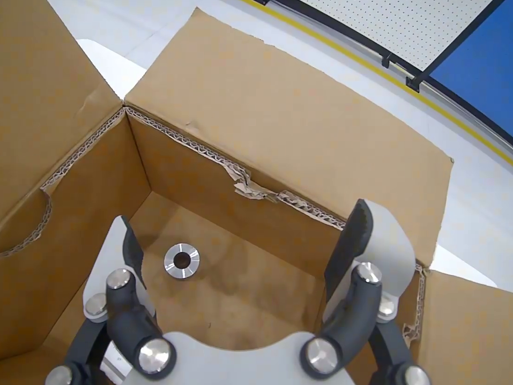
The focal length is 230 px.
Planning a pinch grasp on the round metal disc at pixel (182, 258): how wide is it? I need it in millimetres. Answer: 45 mm.
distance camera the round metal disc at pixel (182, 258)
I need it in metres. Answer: 0.30 m.
